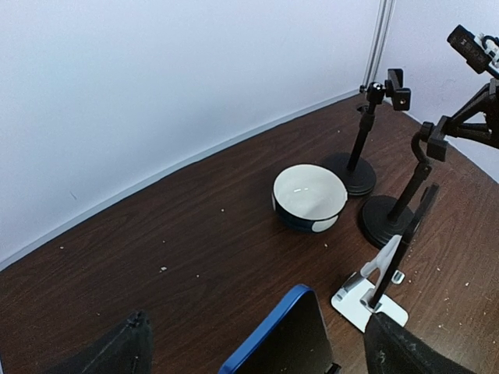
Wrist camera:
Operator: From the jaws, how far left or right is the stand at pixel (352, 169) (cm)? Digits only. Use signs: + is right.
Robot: +17.7
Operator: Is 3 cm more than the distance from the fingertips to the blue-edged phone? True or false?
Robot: false
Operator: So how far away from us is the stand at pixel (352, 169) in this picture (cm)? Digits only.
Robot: 47.1
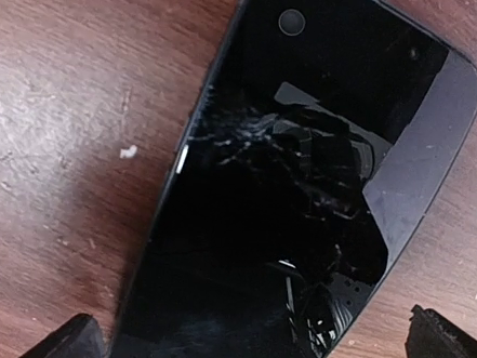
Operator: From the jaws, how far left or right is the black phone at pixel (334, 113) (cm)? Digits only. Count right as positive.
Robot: +2.0
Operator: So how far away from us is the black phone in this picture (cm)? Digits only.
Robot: 9.1
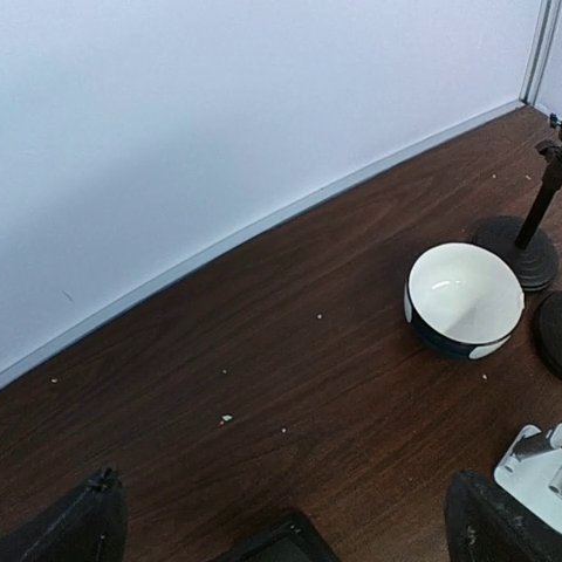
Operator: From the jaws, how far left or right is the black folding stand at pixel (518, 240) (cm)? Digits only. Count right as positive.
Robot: +26.4
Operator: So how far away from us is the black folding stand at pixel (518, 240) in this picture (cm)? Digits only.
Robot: 39.1
